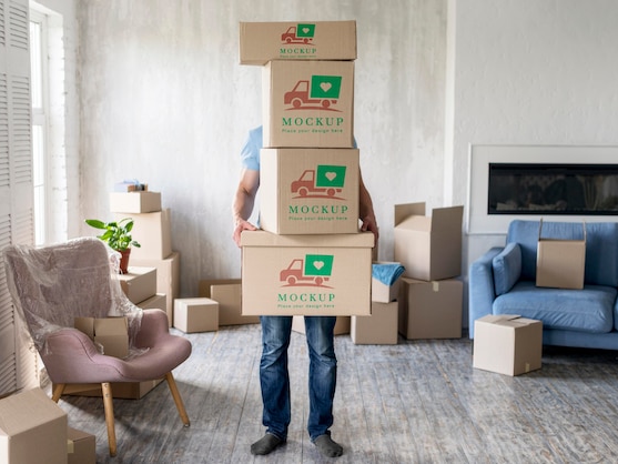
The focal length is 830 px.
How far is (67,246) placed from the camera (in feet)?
13.0

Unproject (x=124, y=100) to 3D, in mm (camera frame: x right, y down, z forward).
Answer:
(-1336, -953, 6011)

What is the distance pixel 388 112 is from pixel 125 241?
2209 millimetres

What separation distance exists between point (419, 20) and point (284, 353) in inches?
132

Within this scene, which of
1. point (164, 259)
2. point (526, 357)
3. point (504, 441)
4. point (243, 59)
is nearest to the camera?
point (243, 59)

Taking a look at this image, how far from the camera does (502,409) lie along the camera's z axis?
407 centimetres

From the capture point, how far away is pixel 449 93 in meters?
5.74

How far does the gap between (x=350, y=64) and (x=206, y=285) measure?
3.29m

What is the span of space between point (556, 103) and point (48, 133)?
341 cm

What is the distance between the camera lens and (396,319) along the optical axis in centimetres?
528

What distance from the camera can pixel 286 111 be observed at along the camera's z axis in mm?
3020

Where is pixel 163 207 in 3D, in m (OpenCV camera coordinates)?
(-1.08, -0.18, 6.13)

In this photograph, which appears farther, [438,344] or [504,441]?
[438,344]

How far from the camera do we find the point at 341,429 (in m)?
3.78

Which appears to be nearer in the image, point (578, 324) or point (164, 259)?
point (578, 324)

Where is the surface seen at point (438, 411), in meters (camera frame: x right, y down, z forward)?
(0.63, 0.87, 4.03)

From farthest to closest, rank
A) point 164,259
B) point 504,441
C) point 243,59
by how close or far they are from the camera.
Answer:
point 164,259
point 504,441
point 243,59

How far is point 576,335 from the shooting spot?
4.80 m

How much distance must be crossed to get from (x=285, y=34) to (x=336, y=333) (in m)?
2.86

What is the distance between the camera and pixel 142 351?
379 cm

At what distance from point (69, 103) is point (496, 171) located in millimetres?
2974

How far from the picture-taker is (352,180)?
120 inches

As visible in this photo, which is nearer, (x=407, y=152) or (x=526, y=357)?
(x=526, y=357)
